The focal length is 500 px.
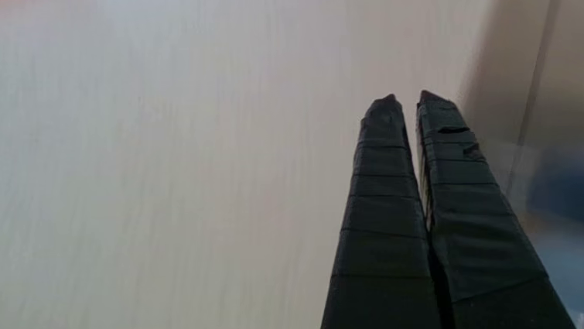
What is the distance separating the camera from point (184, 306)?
28.1cm

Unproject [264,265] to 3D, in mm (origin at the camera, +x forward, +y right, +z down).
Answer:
(279, -14, 54)

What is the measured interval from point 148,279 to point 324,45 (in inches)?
6.88

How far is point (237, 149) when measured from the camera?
0.316m

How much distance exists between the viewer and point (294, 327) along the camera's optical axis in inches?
10.25

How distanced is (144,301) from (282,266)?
7.6 centimetres

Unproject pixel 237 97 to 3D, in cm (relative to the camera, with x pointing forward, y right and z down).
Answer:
(33.3, -3.4, -4.4)

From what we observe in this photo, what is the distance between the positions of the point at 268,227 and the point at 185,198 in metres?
0.056

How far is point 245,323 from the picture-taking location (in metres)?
0.268

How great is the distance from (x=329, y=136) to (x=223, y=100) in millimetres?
79

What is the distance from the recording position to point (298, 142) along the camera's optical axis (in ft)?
1.005

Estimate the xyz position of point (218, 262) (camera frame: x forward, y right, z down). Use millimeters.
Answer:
(287, -39, 53)

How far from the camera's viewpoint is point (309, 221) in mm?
283

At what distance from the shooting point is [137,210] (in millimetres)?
314

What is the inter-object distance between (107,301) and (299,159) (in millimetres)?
129

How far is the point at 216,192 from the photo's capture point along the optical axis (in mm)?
307

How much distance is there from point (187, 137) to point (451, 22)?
0.181 m

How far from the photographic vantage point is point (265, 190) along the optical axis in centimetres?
29.9
